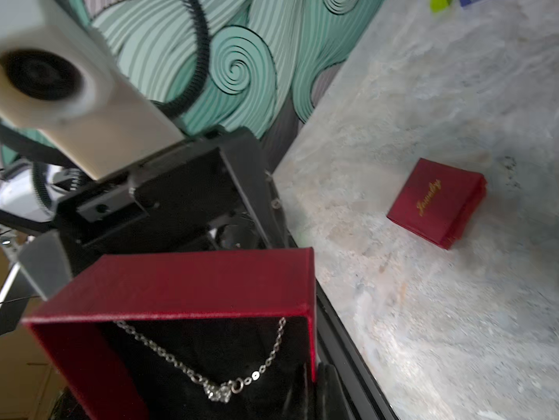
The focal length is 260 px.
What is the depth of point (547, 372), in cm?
22.6
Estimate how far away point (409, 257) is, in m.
0.35
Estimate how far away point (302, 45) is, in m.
0.64
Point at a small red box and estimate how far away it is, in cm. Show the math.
Pixel: (439, 198)
Endpoints: (407, 180), (469, 217)
Size in pixels = sqrt((469 - 407)^2 + (217 - 180)^2) = 72 px
True size: about 8.4 cm
Distance = focal length * true size / size in pixels = 260 * 8.4 / 72 = 30.3 cm
